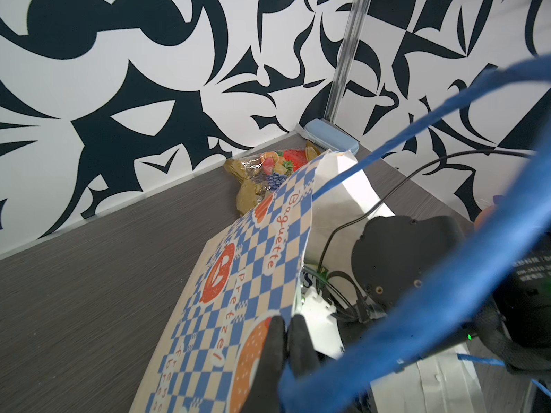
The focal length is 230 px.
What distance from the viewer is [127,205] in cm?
53.8

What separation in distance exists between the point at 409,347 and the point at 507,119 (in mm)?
685

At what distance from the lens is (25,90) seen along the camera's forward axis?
0.34m

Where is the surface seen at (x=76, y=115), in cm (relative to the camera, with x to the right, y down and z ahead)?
(-33.2, -14.3, 39.8)

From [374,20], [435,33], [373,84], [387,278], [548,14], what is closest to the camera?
[387,278]

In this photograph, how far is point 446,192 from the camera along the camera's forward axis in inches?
26.15

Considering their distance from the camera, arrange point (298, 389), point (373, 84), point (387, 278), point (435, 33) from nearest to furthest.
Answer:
point (298, 389)
point (387, 278)
point (435, 33)
point (373, 84)

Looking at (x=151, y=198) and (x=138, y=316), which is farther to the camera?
(x=151, y=198)

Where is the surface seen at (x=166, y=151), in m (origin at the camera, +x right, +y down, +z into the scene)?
(-0.248, -0.119, 0.539)

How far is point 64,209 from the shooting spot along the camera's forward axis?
47.4cm

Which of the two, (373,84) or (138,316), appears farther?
(373,84)

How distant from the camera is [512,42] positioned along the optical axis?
17.28 inches

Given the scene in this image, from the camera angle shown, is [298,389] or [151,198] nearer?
[298,389]

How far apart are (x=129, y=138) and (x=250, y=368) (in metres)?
0.50

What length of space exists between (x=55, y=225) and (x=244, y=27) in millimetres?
535

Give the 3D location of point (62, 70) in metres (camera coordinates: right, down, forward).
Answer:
(-0.318, -0.191, 0.355)

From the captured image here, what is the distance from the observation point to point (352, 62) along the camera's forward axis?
0.72 metres

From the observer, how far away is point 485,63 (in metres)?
0.48

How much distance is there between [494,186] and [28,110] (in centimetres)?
95.4

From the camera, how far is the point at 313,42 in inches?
24.44

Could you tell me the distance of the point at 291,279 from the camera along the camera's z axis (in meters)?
0.11

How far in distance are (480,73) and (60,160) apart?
0.87m

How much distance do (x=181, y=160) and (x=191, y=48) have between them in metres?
0.23
